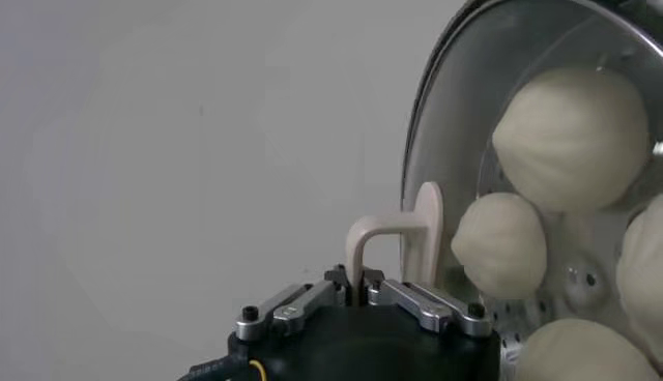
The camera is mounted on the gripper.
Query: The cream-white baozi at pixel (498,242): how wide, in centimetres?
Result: 6.4 centimetres
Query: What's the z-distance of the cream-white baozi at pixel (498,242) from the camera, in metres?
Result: 0.228 metres
